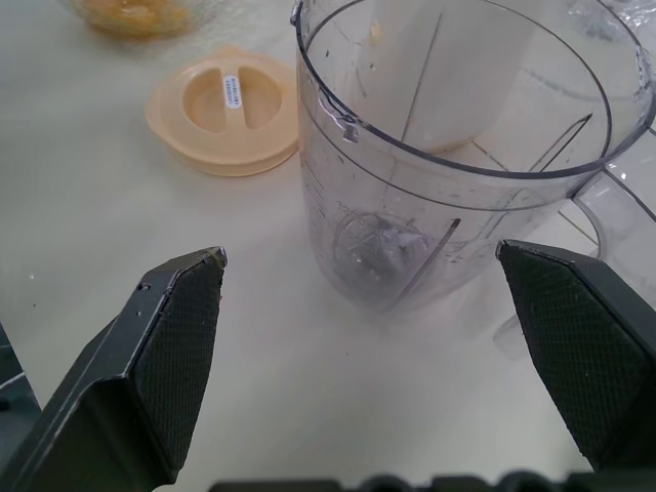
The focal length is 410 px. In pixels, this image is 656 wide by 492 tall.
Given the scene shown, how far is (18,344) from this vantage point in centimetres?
25.2

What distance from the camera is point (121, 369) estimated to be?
0.057 meters

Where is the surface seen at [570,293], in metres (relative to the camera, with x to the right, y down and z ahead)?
(0.045, 0.009, 0.075)

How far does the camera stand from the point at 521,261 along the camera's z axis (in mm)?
92

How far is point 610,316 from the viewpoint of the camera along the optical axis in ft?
0.213

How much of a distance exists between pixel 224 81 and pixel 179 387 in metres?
0.313

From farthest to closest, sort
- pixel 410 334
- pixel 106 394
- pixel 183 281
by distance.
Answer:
pixel 410 334 > pixel 183 281 > pixel 106 394

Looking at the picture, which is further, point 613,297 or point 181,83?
point 181,83

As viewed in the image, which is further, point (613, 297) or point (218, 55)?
point (218, 55)

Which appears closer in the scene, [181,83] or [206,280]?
[206,280]

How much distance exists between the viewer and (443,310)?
0.275m

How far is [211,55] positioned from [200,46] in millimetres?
54

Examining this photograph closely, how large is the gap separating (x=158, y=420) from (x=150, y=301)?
0.75 inches

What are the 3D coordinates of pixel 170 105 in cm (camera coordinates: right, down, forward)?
(-12.2, -11.2, 32.3)

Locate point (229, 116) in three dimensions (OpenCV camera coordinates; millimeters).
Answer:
(-74, -101, 318)

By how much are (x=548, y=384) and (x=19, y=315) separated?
0.985 feet

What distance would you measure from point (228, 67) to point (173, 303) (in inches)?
12.77

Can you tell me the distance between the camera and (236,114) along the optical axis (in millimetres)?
319

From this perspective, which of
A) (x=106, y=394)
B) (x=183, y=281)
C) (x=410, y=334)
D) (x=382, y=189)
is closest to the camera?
(x=106, y=394)

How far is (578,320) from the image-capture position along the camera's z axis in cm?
7.2

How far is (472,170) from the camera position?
0.363ft

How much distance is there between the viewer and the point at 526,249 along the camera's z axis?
0.091 metres

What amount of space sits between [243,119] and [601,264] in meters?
0.288
